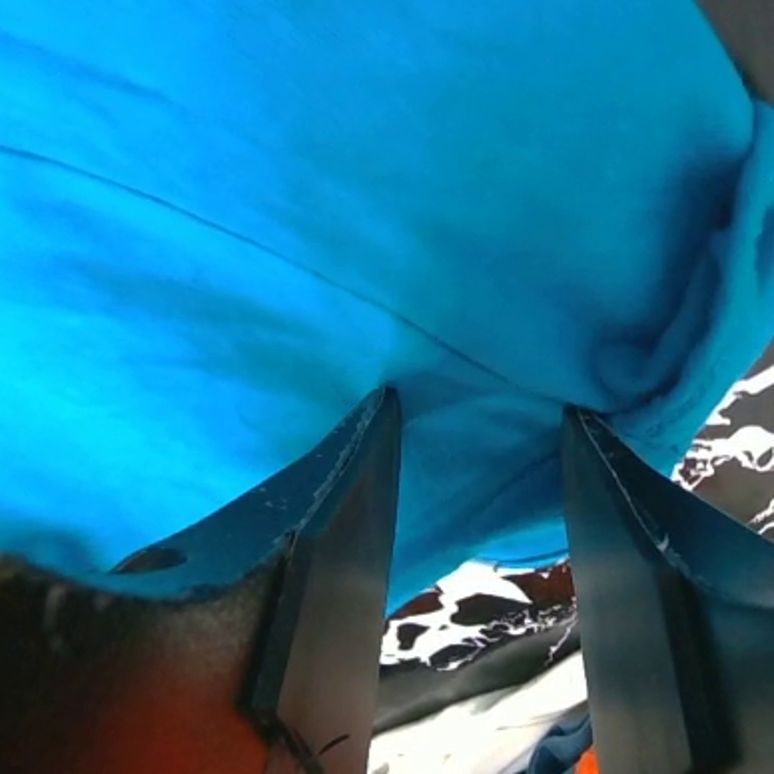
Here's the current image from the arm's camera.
Gripper aimed at the cloth near <238, 130>, within 2 inches?
(a) No (b) Yes
=> a
How deep is the cloth near <238, 130> relative to the fingertips, in the gripper's pointing direction?
=> 0.6 inches.
